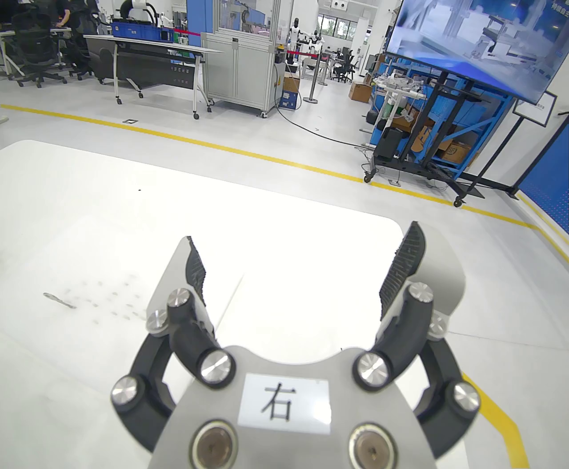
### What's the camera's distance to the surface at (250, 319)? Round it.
0.3 m

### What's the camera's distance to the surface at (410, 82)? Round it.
2.6 m

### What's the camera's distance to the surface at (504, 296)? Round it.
1.4 m

